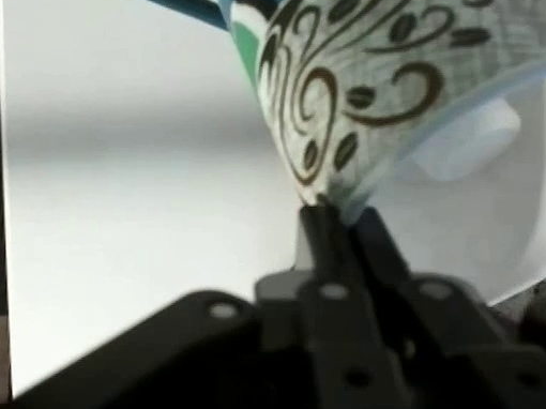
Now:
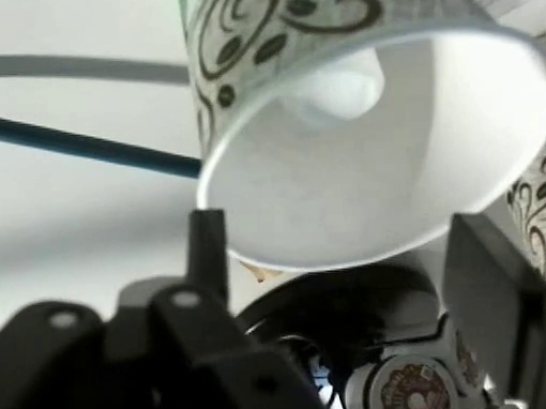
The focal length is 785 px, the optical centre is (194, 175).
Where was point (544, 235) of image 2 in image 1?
out of view
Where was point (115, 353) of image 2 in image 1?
on the gripper
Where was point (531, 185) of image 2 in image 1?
out of view
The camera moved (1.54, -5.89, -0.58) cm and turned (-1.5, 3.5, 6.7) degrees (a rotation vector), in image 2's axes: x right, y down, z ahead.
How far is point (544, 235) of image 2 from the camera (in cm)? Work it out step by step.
In image 1: out of view, so can't triangulate
Estimated depth: about 30.6 cm
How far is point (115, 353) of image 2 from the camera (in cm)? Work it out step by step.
In image 1: it moves with the camera, so can't triangulate
Estimated depth: about 11.7 cm
